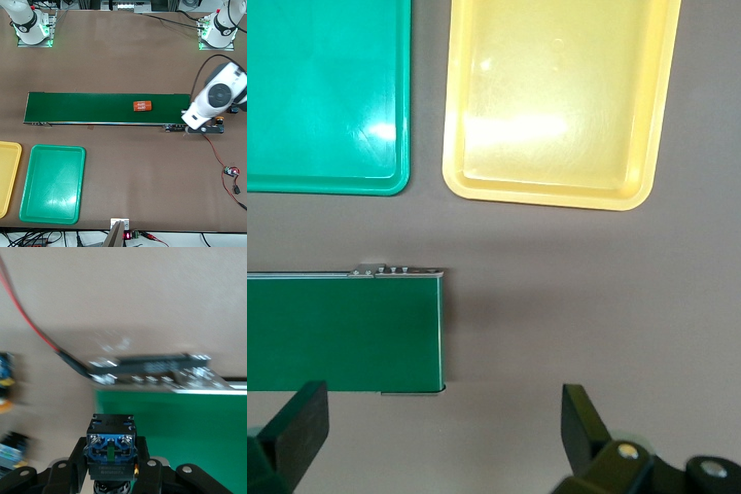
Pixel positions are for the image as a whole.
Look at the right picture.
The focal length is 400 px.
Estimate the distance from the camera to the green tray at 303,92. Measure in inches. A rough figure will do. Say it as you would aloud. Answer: twenty inches
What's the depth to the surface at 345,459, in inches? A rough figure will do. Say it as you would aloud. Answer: twenty-three inches
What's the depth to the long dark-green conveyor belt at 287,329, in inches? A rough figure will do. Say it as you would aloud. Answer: nineteen inches
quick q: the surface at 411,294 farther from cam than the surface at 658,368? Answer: no
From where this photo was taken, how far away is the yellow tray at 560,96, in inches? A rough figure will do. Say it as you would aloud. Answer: twenty inches
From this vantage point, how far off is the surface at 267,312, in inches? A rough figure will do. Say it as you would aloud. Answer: nineteen inches
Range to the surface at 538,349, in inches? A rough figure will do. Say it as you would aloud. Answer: twenty-two inches
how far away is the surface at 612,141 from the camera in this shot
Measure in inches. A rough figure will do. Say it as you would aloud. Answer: twenty-one inches
